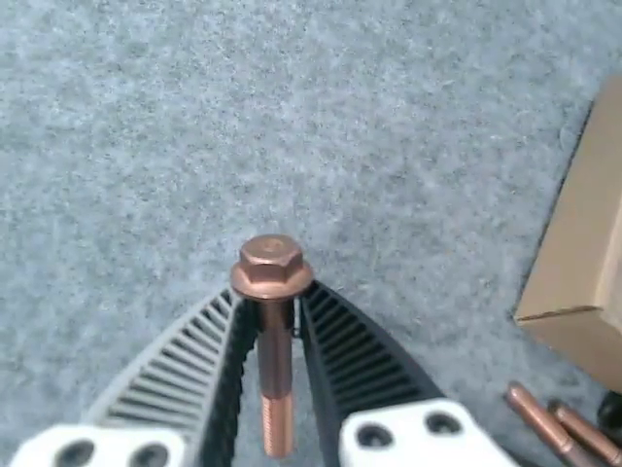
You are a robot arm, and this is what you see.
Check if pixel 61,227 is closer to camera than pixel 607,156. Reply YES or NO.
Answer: YES
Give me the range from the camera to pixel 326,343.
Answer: 0.102 m
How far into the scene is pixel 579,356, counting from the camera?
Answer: 0.167 m
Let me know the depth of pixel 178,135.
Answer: 0.168 m
